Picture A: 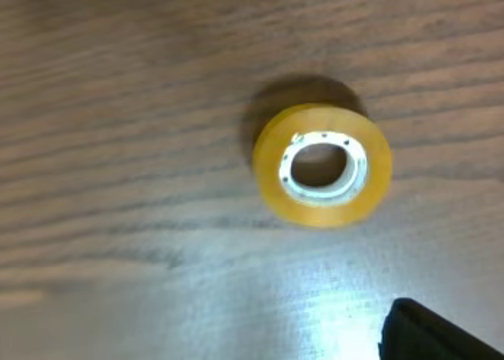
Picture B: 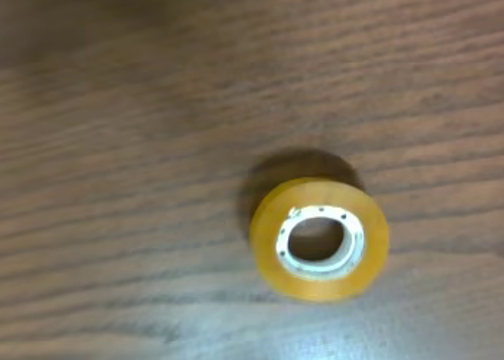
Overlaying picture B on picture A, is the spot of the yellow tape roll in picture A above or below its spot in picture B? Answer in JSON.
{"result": "above"}
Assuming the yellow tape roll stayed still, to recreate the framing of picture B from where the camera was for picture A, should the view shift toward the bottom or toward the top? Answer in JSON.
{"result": "toward the top"}
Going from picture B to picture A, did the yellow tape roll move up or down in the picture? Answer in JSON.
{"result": "up"}
